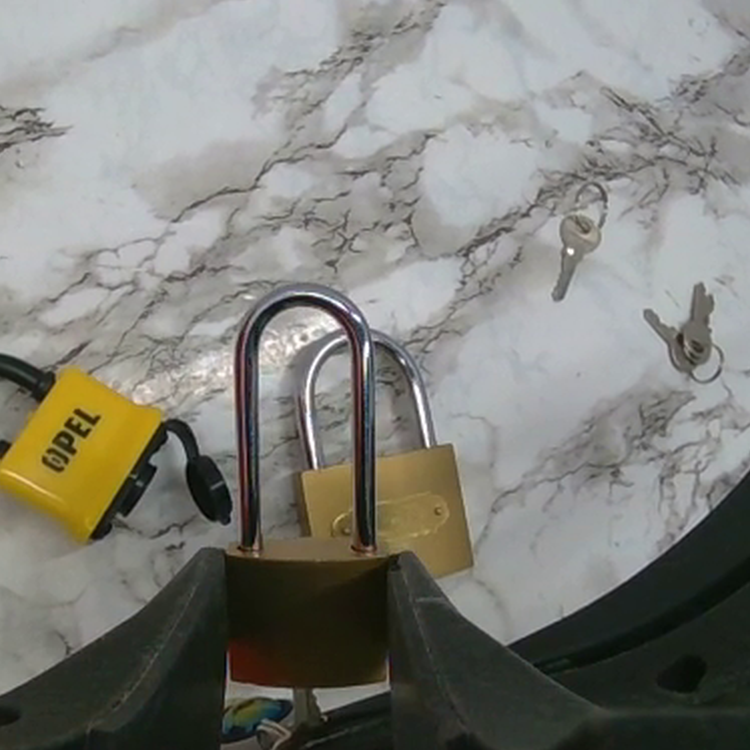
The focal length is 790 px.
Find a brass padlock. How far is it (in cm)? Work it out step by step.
Pixel: (303, 596)
Edges: (239, 486), (373, 486)
Apparent size = 373 − 239 = 134 px
True size ≈ 2.4 cm
Distance from the camera = focal length × true size / apparent size = 790 × 2.4 / 134 = 14.1 cm
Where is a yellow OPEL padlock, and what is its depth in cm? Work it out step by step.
Pixel: (81, 466)
Edges: (52, 514), (114, 391)
Apparent size = √((114 − 52)² + (514 − 391)²) = 138 px
True size ≈ 4.2 cm
Distance from the camera = focal length × true size / apparent size = 790 × 4.2 / 138 = 24.0 cm
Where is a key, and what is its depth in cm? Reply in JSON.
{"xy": [580, 231], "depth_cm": 36.4}
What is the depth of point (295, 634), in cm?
14.2
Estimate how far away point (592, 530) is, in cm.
35.6
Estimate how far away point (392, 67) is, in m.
0.325
